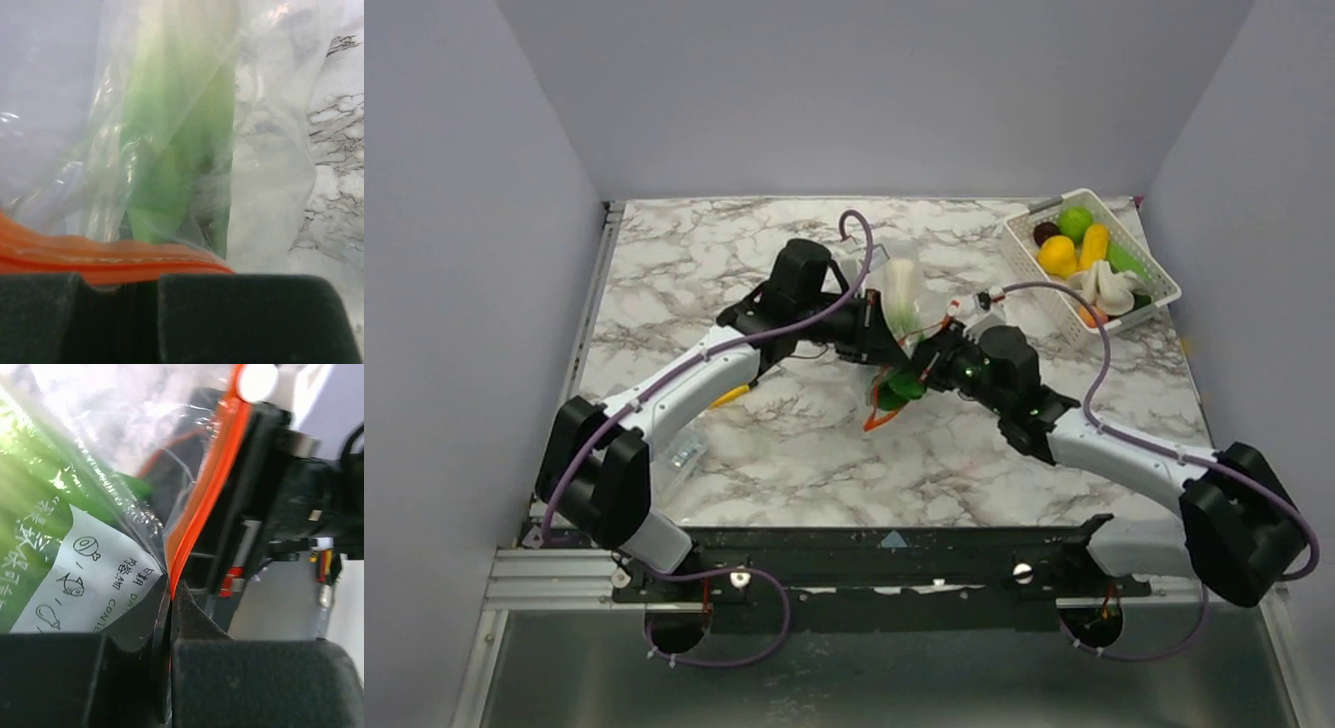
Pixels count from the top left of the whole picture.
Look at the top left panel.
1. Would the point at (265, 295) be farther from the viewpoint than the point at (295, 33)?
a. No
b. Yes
a
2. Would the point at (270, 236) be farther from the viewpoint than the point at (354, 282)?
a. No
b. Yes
b
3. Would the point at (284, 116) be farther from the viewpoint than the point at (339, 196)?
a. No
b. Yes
b
